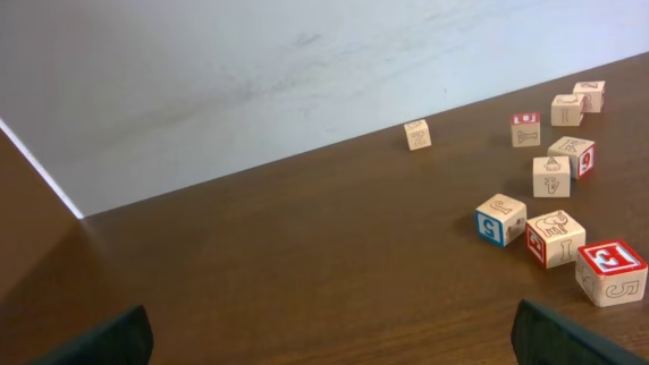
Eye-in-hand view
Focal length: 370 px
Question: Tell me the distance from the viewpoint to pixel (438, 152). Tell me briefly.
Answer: About 485 mm.

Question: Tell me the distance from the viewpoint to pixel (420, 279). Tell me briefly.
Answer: About 312 mm.

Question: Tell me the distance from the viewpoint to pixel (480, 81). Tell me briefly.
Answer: About 574 mm.

